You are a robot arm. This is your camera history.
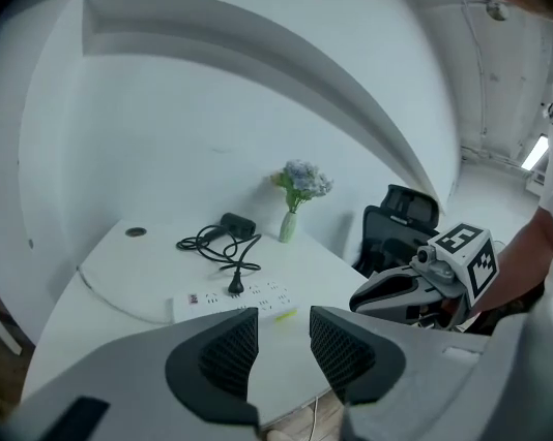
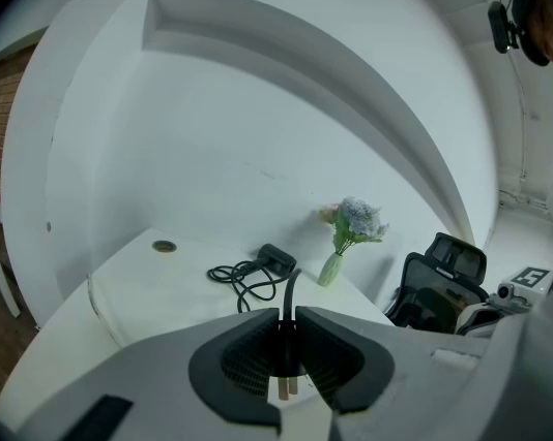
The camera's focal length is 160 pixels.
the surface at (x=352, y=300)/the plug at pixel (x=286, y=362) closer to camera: plug at pixel (x=286, y=362)
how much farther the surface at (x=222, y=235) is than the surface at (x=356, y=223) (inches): 4.7
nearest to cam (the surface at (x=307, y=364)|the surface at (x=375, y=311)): surface at (x=307, y=364)
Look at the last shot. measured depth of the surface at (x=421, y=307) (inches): 23.1
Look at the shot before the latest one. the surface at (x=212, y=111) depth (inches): 18.4
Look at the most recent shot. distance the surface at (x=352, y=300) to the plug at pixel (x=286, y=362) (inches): 19.9
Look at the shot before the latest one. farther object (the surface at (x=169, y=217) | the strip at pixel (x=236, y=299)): surface at (x=169, y=217)
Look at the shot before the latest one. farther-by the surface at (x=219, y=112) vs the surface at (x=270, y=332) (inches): 9.3
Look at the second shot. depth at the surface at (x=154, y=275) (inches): 11.3
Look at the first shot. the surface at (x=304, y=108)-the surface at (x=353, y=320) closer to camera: surface at (x=353, y=320)
